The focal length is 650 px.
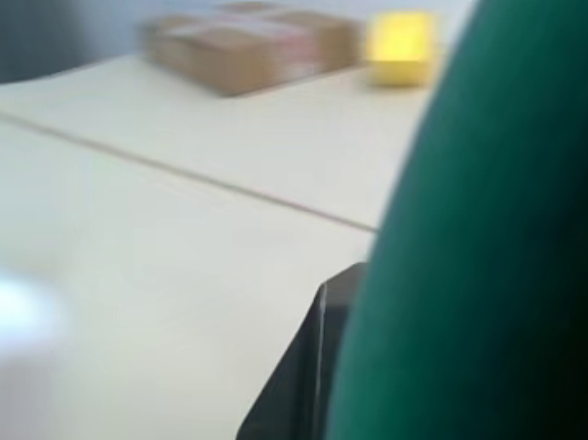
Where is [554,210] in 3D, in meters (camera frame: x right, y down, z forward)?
(0.021, -0.001, 0.050)

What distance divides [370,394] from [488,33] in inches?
1.33

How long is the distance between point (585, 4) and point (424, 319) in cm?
2.8

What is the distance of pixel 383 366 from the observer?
0.190 ft

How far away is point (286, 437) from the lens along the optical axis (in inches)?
2.63

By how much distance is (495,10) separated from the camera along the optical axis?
54 mm

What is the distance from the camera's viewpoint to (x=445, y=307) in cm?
5.4

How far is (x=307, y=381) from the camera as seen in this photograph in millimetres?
73

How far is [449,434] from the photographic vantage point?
0.178ft

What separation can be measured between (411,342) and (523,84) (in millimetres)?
24

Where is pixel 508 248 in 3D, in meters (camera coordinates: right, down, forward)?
(0.017, 0.002, 0.051)

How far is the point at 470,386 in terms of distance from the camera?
5.3cm

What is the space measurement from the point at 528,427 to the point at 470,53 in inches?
1.28

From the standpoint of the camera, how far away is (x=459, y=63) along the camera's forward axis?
2.25 inches

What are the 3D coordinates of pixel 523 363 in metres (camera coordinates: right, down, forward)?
(0.019, 0.012, 0.052)

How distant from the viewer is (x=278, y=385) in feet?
0.244
